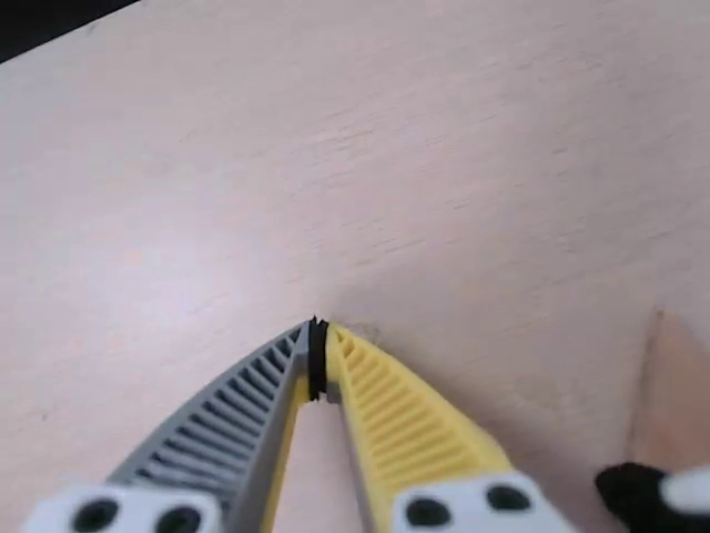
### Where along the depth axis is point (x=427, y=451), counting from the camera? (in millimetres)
Approximately 89 millimetres

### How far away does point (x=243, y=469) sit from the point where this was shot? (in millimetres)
Approximately 81 millimetres

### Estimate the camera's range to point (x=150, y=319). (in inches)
Approximately 5.6 inches

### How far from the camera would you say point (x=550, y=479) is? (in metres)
Approximately 0.118 metres

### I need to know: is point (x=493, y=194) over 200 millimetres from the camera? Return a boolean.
False

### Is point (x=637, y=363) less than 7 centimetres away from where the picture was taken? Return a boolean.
False

